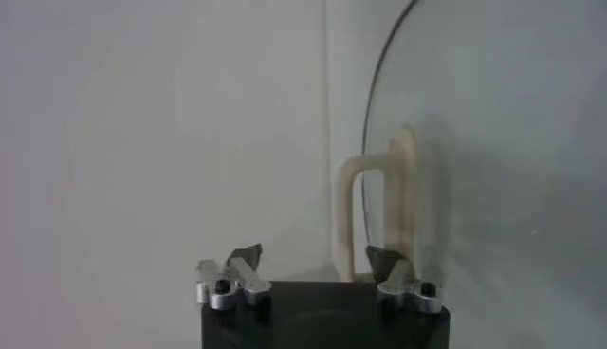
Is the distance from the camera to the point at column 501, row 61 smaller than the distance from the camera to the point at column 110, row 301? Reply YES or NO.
YES
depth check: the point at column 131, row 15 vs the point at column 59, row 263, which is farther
the point at column 59, row 263
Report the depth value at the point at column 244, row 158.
50 centimetres
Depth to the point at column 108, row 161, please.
47 centimetres
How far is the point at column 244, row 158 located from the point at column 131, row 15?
25 centimetres
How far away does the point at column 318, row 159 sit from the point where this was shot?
52 centimetres
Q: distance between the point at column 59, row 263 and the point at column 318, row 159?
46 centimetres
